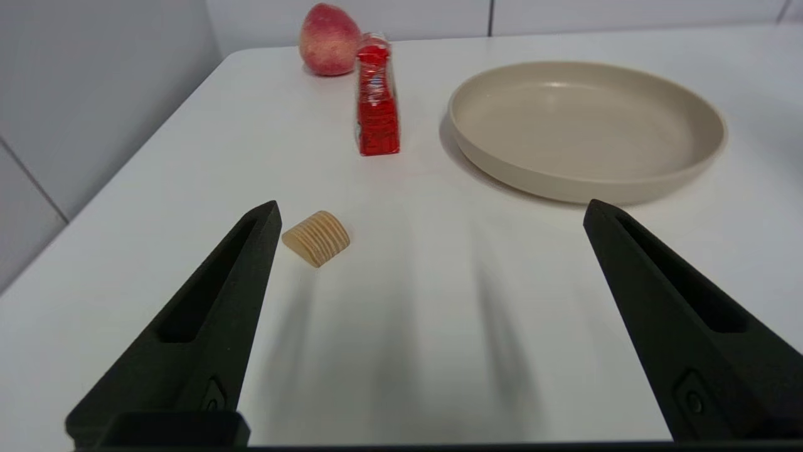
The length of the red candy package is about ninety-four millimetres.
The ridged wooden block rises sixteen millimetres from the table.
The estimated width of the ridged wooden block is thirty-three millimetres.
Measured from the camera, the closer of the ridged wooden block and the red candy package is the ridged wooden block.
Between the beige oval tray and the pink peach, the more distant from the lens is the pink peach.
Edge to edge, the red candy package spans thirty millimetres.
